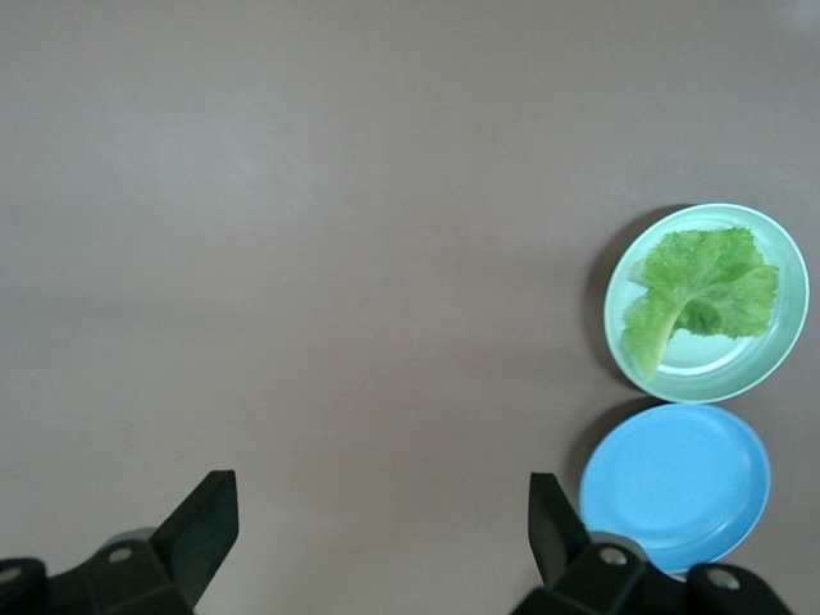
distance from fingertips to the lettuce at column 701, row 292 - 43.8 centimetres
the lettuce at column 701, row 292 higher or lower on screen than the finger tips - higher
